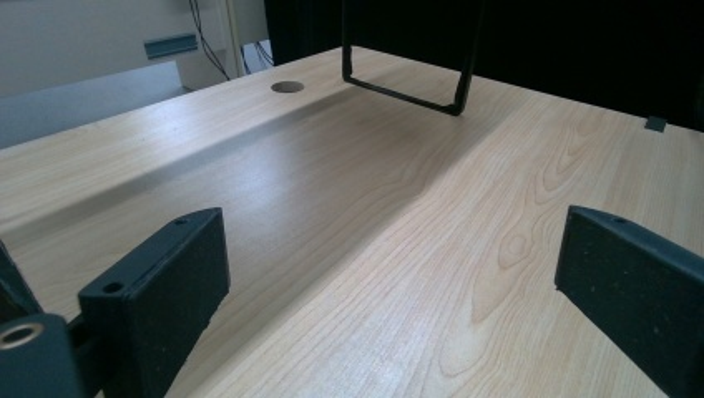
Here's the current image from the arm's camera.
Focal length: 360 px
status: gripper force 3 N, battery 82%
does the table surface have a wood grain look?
Yes, light wood grain
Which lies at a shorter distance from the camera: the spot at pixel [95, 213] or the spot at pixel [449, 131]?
The spot at pixel [95, 213]
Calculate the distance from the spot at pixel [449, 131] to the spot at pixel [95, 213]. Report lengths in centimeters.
38.7 cm
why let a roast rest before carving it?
Resting lets the juices settle back through the meat so less runs out when you cut it.
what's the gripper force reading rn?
3 N
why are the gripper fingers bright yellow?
They're not yellow, they're black
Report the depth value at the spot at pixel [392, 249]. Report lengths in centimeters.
28.3 cm
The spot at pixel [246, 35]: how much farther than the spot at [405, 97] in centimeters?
120.1 cm
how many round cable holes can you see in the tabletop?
Just one
